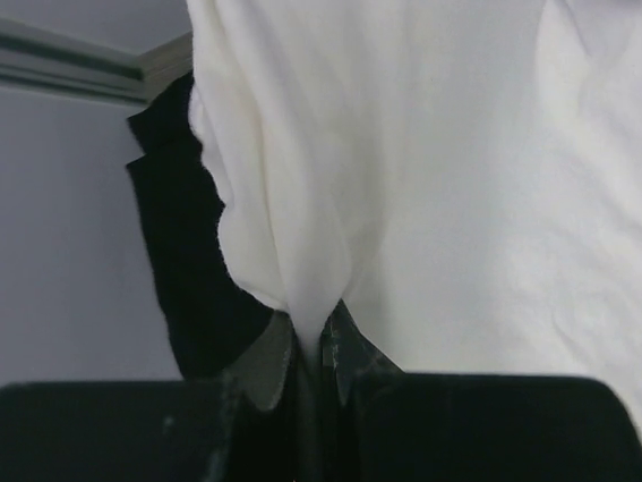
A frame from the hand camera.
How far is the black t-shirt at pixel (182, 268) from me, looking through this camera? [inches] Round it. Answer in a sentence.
The black t-shirt at pixel (182, 268) lies at roughly 12 inches from the camera.
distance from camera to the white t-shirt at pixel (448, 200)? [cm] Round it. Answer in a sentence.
The white t-shirt at pixel (448, 200) appears at a camera distance of 21 centimeters.
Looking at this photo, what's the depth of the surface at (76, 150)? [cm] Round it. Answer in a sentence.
The z-distance from the camera to the surface at (76, 150) is 31 centimeters.
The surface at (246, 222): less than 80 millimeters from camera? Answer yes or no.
no
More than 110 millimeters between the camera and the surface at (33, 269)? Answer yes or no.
yes
